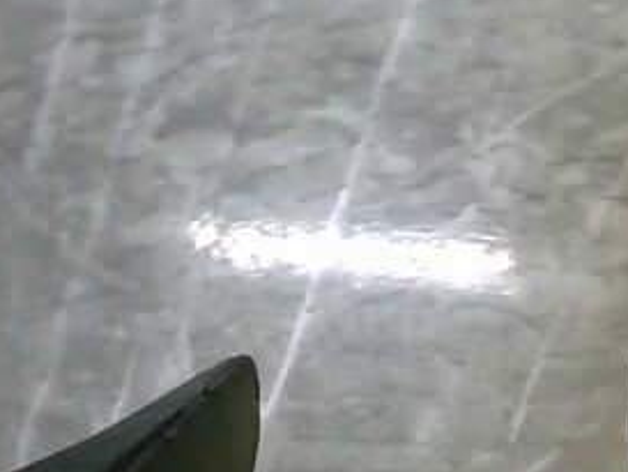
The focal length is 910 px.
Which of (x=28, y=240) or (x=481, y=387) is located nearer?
(x=481, y=387)

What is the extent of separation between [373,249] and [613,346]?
78 mm

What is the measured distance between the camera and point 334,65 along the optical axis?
0.27 metres

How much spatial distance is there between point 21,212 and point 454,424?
0.17 metres

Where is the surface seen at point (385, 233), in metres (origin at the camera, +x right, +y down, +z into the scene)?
(0.022, -0.001, 0.278)

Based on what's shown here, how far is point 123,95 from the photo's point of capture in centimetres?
30.4

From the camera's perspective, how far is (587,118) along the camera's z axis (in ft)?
0.80

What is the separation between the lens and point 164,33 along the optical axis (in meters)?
0.29

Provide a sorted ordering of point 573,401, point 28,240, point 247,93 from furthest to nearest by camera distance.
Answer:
point 28,240
point 247,93
point 573,401

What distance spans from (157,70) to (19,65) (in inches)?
2.01

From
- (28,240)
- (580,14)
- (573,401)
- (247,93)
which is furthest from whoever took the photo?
(28,240)

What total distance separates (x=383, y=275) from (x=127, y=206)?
90 mm

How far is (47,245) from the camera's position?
330 mm

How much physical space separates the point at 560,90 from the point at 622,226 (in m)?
0.04

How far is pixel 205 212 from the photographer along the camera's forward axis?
30.1cm

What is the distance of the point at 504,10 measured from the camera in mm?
248

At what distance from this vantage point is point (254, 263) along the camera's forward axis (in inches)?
11.75

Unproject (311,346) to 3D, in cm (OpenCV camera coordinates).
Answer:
(0.0, 3.6, 29.7)

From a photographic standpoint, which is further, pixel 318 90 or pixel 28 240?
pixel 28 240

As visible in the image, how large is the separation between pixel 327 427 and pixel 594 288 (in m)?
0.10

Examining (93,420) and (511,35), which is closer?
(511,35)

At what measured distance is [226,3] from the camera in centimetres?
28.2

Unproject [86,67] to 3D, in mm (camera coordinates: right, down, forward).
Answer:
(-71, -53, 307)
